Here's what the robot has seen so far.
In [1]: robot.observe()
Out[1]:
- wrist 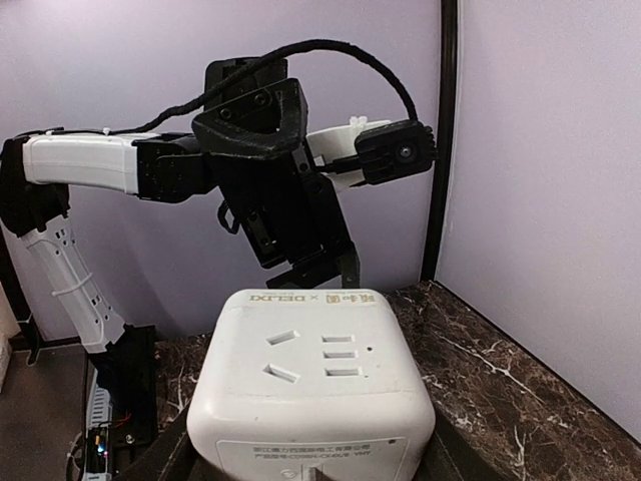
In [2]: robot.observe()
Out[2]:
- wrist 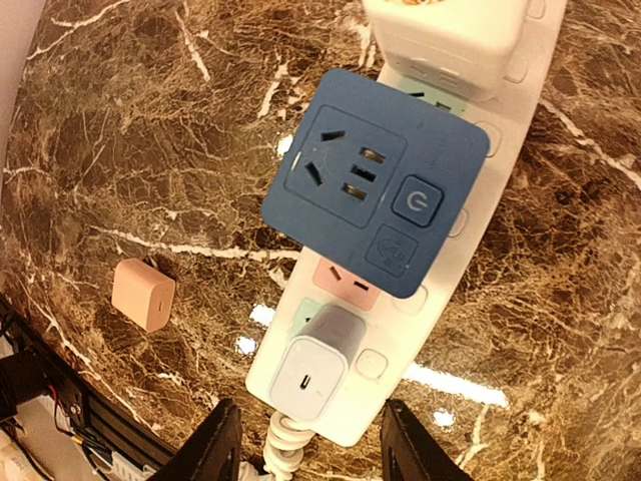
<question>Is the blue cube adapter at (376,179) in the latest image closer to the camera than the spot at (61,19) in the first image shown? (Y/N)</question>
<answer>Y.</answer>
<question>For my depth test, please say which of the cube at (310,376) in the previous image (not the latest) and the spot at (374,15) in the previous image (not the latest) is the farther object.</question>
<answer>spot at (374,15) in the previous image (not the latest)</answer>
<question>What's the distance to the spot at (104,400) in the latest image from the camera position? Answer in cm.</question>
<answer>30.0</answer>
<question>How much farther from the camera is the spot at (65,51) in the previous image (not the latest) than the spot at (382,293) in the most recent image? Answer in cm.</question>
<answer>28.5</answer>
